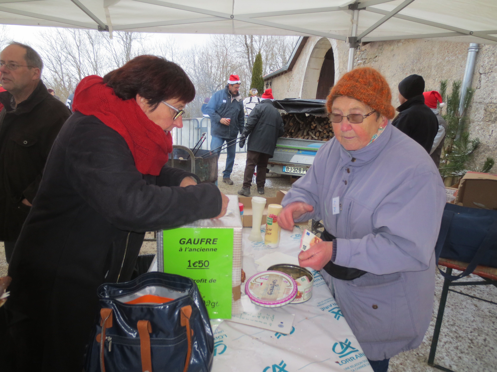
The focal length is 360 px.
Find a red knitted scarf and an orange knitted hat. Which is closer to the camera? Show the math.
Red knitted scarf: pixel (125, 123), depth ≈ 111.8 cm
Orange knitted hat: pixel (364, 90), depth ≈ 129.9 cm
Comparison: 111.8 < 129.9
Answer: red knitted scarf
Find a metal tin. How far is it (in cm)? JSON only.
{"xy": [271, 288], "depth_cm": 126.6}
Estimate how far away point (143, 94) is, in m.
1.15
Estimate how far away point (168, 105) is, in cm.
121.1
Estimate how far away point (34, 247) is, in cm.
114.3
